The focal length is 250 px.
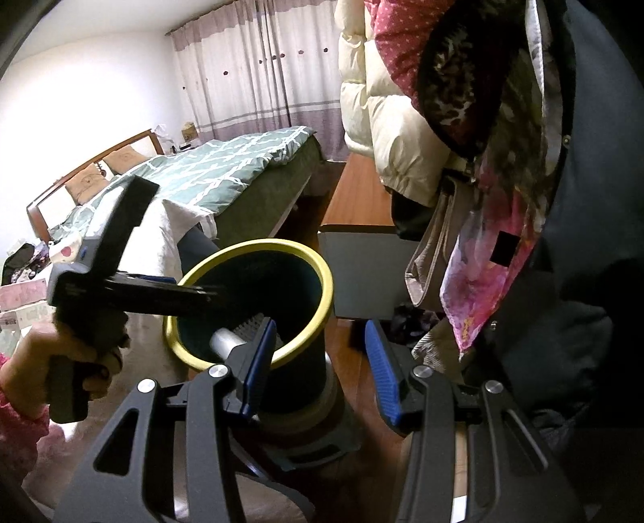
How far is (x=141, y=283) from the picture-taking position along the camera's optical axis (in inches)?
5.51

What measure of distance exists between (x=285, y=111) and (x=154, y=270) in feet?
9.65

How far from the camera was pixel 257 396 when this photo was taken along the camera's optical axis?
74 mm

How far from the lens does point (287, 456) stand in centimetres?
45.4

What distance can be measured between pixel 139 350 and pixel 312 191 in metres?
2.31

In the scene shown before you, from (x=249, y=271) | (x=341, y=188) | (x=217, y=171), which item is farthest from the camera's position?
(x=217, y=171)

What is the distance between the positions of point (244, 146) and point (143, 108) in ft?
6.64

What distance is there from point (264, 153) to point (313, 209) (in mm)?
836

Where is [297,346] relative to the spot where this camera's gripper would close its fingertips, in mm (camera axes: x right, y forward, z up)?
(-23, 108, -46)

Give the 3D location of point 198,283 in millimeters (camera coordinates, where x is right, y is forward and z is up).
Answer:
(-193, 361, -32)

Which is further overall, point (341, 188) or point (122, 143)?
point (122, 143)

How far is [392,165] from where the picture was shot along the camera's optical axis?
26.5cm

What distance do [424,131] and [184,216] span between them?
1.691 feet

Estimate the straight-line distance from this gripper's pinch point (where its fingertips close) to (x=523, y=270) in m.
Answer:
0.15

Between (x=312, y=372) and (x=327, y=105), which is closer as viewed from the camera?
(x=312, y=372)

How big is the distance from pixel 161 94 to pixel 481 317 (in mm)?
3914

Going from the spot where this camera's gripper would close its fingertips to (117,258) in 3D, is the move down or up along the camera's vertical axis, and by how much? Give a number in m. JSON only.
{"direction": "up", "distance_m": 0.040}

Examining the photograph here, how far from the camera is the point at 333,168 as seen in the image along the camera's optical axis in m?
2.70

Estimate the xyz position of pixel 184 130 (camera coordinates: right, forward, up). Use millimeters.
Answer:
(-1994, 2864, 1957)

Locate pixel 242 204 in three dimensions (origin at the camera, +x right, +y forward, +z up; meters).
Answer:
(-0.345, 1.059, 0.266)

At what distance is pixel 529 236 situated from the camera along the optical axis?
121 millimetres

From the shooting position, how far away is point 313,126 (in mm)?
2628

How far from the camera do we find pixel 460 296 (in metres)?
0.22

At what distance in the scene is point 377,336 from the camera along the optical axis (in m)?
0.10

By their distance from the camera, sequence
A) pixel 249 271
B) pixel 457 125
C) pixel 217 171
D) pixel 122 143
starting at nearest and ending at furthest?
pixel 457 125 → pixel 249 271 → pixel 217 171 → pixel 122 143

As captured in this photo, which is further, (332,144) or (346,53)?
(332,144)

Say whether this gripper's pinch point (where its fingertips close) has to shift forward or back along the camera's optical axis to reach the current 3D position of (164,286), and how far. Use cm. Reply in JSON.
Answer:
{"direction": "forward", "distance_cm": 2.6}
